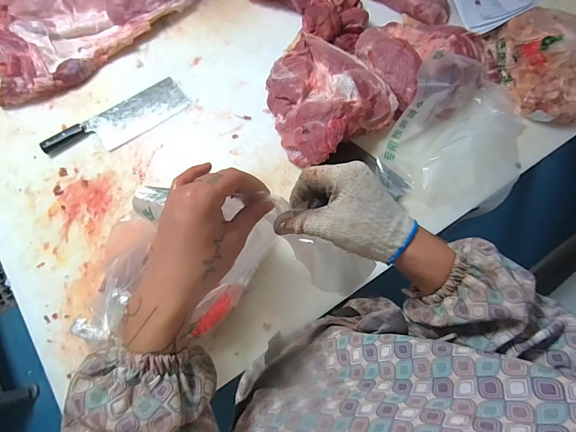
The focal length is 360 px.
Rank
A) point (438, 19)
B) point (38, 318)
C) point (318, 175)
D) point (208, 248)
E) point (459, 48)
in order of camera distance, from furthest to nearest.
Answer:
point (438, 19)
point (459, 48)
point (38, 318)
point (318, 175)
point (208, 248)

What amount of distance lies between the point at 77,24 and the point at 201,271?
0.961 m

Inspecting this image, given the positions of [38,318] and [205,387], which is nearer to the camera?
[205,387]

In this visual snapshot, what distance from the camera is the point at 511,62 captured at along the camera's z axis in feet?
2.855

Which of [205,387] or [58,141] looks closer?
[205,387]

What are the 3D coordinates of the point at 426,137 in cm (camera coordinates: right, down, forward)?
(34.4, -19.4, 86.1)

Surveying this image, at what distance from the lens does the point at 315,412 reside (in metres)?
0.303

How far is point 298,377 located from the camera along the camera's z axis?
0.395 metres

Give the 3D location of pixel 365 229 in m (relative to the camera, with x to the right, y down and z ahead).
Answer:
(0.074, 0.012, 0.338)

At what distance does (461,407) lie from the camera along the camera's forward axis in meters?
0.248

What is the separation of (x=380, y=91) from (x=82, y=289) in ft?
2.563

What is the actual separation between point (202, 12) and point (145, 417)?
103.4 cm

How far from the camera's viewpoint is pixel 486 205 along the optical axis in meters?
0.836

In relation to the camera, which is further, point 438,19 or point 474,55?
point 438,19

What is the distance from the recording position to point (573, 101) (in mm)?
797

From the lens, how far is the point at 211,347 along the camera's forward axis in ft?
2.365

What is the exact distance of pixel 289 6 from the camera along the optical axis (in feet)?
3.242

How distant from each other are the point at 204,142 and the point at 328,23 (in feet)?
1.428

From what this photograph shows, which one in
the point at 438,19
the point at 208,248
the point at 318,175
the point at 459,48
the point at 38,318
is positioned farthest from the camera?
the point at 438,19

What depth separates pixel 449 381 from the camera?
0.891 ft

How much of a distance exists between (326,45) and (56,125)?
2.266ft

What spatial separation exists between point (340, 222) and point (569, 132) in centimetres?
84.8

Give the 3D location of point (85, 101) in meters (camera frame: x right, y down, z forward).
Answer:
(-0.512, -0.292, 0.914)
